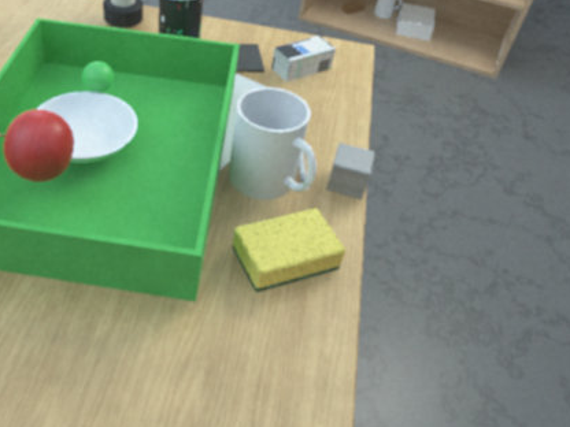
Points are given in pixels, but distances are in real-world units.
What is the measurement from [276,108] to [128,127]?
0.195m

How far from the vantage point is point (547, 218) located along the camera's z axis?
6.119 feet

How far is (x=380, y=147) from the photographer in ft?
6.490

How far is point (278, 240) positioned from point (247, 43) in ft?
1.541

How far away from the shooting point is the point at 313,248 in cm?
67.6

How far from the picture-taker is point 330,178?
779 mm

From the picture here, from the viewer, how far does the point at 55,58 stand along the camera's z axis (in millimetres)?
882

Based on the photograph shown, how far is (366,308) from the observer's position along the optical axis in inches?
60.22

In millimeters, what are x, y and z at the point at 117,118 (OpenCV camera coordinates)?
(-224, -128, 797)

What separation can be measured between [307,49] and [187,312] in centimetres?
50.0

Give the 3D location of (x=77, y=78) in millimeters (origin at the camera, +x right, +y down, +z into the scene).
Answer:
(-307, -201, 871)

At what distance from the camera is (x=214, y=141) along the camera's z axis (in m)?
0.820

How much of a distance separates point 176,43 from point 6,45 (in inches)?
11.47

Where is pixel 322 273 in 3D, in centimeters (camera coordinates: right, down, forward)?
(4.1, 6.5, 69.5)

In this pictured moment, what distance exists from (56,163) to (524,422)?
116.9 cm

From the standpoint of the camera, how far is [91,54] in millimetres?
876

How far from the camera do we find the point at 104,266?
0.606 metres
